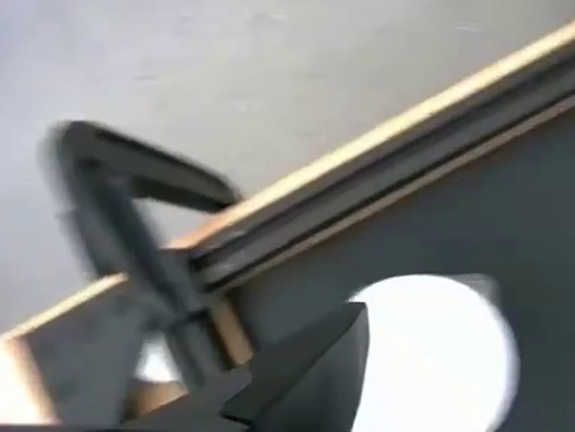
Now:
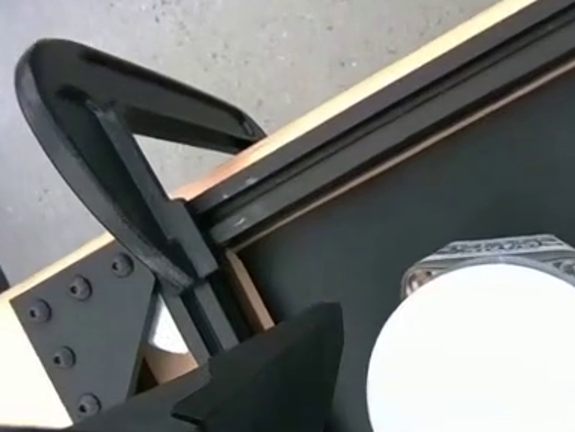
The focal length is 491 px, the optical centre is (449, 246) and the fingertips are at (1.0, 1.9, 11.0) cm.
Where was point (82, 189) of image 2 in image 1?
[96, 239]
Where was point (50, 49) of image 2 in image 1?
[78, 129]
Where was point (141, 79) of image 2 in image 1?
[142, 153]
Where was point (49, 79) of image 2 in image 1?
[76, 152]
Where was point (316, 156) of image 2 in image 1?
[292, 212]
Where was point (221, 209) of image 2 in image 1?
[209, 256]
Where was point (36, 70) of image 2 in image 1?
[70, 145]
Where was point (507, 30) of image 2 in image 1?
[460, 109]
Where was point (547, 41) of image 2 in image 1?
[485, 120]
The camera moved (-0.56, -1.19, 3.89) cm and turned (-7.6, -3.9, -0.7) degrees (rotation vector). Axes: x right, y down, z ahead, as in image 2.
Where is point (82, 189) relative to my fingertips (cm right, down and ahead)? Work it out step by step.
Same point in image 1: (96, 239)
Lens distortion: small
Without the rotation = (96, 239) rotated by (7.6, 3.9, 0.7) degrees = (141, 171)
Shift in x = 141 - 82 = 59 px
Pixels from centre = 141 - 449 = -308 px
Depth = (focal length * move right - pixels from centre * move ahead) / shift = (491 * (-0.56) - (-308) * 3.89) / 59 = (-274.96 - (-1198.12)) / 59 = 923.16 / 59 = 15.6 cm
Right of the camera: about -11.8 cm
Down from the camera: about -1.9 cm
From the fingertips = (right, down, depth) - fingertips = (-11.8, -1.9, 15.6) - (1.0, 1.9, 11.0) = (-12.8, -3.8, 4.6) cm
Between the fingers? no
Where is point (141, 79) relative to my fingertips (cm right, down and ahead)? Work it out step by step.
Same point in image 1: (142, 153)
Lens distortion: small
Without the rotation = (142, 153) rotated by (7.6, 3.9, 0.7) degrees = (179, 85)
Shift in x = 179 - 141 = 38 px
Pixels from centre = 179 - 449 = -270 px
Depth = (focal length * move right - pixels from centre * move ahead) / shift = (491 * (-0.56) - (-270) * 3.89) / 38 = (-274.96 - (-1050.3)) / 38 = 775.34 / 38 = 20.4 cm
Right of the camera: about -13.0 cm
Down from the camera: about -7.1 cm
From the fingertips = (right, down, depth) - fingertips = (-13.0, -7.1, 20.4) - (1.0, 1.9, 11.0) = (-14.0, -9.0, 9.4) cm
Between the fingers? no
